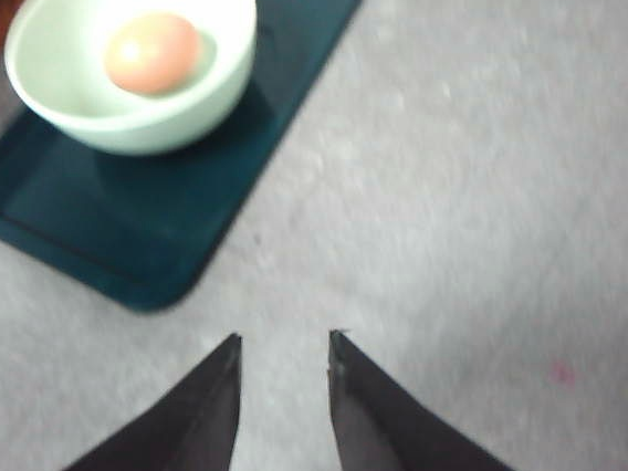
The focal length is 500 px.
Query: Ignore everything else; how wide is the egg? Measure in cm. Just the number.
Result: 5.4
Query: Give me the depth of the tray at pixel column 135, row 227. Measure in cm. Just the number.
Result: 27.8
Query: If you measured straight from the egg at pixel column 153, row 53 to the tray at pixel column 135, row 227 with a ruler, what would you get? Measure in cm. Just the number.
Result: 9.8
